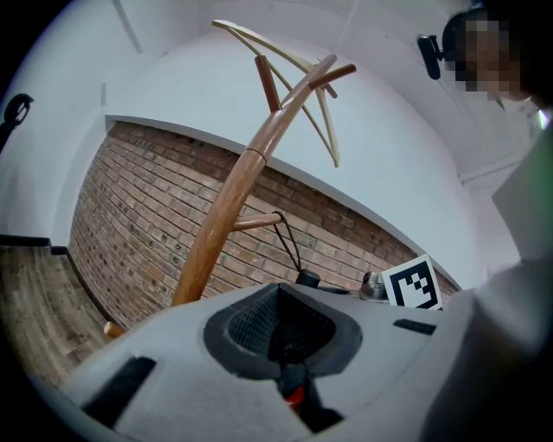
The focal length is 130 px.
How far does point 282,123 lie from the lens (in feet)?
0.50

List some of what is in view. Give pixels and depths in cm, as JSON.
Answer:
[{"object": "stand", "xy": [233, 198], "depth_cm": 13.4}]

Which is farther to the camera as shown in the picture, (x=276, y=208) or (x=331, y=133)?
(x=276, y=208)

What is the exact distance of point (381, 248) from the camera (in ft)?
2.10

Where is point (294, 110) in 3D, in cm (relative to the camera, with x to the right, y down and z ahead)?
(2.6, -16.4, 16.2)

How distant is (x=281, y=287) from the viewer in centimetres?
10.2

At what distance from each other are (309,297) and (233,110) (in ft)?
2.35

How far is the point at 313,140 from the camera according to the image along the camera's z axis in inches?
19.24

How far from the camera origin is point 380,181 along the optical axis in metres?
0.50

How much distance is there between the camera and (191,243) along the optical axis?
0.54 metres

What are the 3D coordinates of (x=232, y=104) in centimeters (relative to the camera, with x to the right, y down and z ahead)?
(-21.4, -55.7, 48.4)

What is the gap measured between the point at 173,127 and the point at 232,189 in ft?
2.48

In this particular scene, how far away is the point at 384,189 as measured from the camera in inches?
19.78

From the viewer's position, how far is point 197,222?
54.9 centimetres

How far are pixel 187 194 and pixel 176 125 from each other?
1.187 ft

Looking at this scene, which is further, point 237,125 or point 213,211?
point 237,125

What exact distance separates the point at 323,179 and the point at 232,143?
16.07 inches

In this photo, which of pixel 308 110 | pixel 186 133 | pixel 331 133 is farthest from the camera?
pixel 186 133
